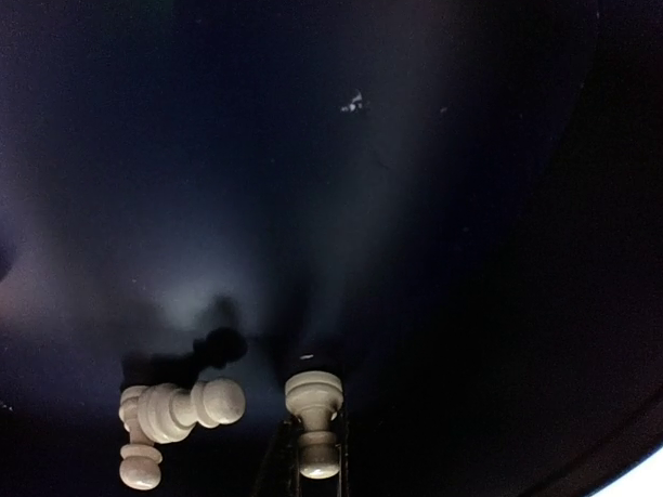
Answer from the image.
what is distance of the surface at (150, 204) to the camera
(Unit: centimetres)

5.9 cm.

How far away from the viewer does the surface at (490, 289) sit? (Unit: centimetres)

8.1 cm.

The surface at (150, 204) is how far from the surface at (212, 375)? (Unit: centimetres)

5.2 cm.

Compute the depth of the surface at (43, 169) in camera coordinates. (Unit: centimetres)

4.9 cm.

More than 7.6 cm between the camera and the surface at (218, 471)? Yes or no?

Yes.

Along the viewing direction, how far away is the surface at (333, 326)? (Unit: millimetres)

88 mm.

